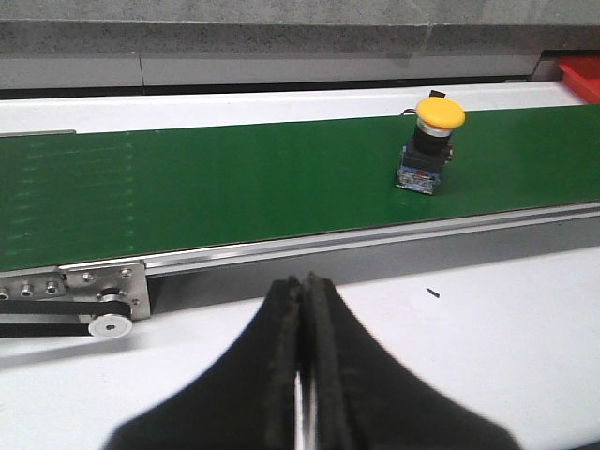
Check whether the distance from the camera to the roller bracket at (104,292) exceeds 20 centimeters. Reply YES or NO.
YES
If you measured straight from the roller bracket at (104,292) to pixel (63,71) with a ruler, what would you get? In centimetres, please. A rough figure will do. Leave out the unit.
34
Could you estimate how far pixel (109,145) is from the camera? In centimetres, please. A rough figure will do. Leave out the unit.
40
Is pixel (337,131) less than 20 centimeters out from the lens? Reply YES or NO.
NO
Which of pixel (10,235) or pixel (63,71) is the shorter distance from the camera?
pixel (10,235)
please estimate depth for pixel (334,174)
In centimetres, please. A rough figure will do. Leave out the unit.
41
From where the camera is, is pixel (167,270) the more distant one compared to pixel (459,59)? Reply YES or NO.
NO
